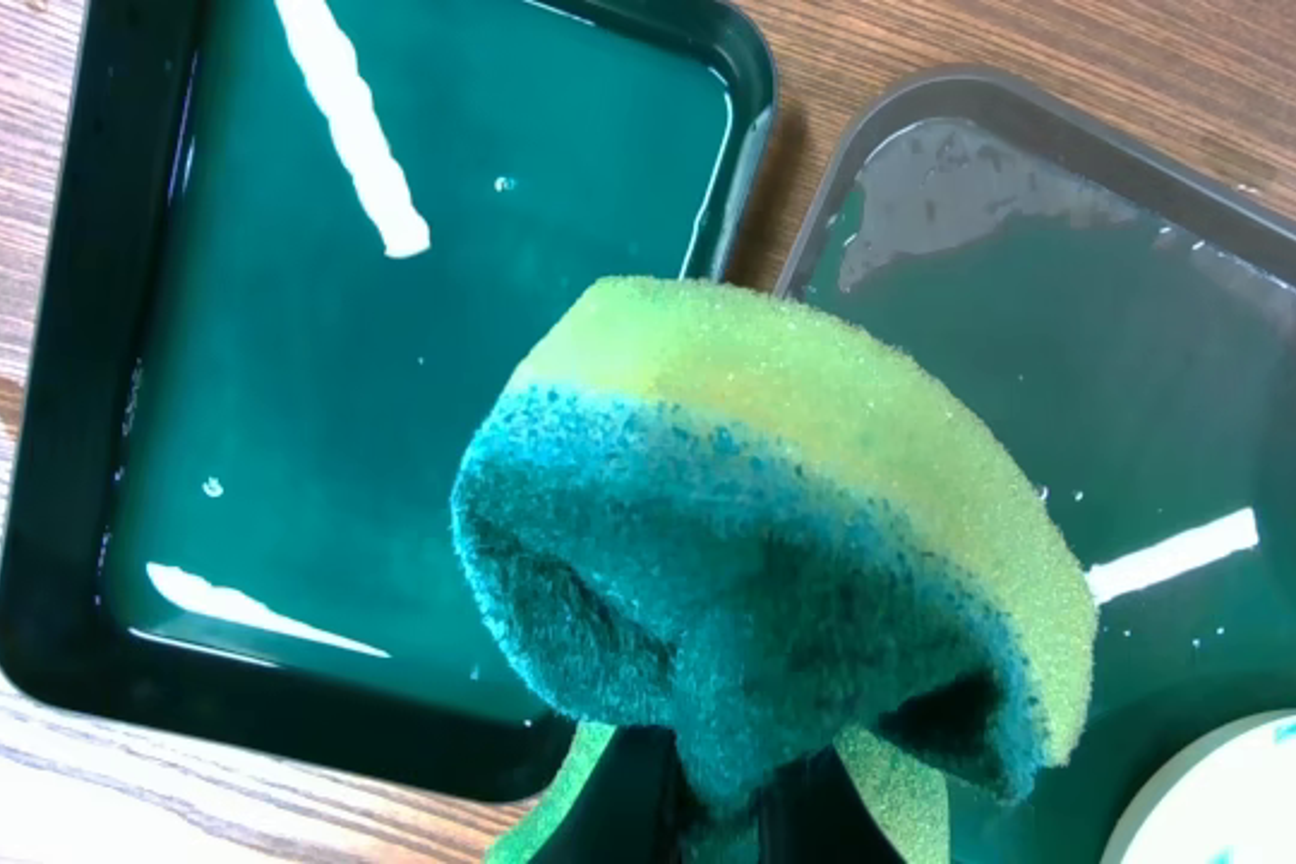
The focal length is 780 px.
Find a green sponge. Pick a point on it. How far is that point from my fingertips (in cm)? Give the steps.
Where the fingertips would meet: pixel (719, 709), depth ≈ 9.5 cm
Green sponge: pixel (776, 572), depth ≈ 7.2 cm
Ahead = object depth - fingertip depth = 7.2 - 9.5 = -2.3 cm
Right of the fingertips ≈ 0.5 cm
Down from the fingertips ≈ -2.1 cm
Distance = √(ahead² + right² + down²) = √((-2.3)² + 0.5² + (-2.1)²) = 3.2 cm
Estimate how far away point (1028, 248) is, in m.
0.283
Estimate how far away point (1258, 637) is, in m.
0.324
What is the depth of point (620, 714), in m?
0.089
